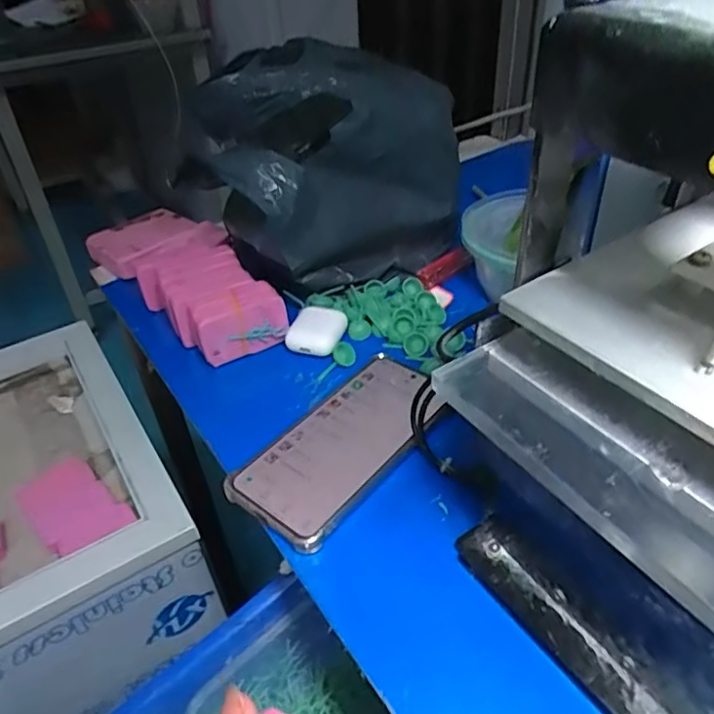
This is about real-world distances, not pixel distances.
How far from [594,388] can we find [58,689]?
22.57 inches

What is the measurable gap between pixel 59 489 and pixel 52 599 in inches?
6.78

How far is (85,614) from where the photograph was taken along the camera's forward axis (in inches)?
20.33

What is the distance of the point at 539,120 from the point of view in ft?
0.590

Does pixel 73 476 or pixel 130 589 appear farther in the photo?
pixel 73 476

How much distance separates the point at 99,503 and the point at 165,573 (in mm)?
119

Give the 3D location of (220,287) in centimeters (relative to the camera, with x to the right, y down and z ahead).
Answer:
(-11.2, -5.8, 49.1)

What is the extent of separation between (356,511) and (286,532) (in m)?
0.045

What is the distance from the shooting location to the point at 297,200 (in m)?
0.447

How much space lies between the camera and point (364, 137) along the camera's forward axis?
0.448m

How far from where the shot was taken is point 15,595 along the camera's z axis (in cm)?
49.2

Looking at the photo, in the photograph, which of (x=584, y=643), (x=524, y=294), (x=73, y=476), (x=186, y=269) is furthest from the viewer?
(x=73, y=476)

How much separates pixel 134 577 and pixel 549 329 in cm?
46.6

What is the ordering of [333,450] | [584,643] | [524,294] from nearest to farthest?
1. [524,294]
2. [584,643]
3. [333,450]

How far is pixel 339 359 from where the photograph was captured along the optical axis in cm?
47.5

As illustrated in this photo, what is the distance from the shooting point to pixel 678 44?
5.48 inches

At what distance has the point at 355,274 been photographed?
535mm

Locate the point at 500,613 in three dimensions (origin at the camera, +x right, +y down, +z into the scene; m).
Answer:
(0.077, 0.137, 0.317)

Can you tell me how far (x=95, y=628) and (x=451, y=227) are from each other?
0.489 m

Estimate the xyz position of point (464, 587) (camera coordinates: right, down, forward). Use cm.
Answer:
(6.0, 12.8, 32.9)

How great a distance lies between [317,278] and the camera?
52.4 cm

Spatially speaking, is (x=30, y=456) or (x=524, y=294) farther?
(x=30, y=456)

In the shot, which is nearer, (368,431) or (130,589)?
(368,431)
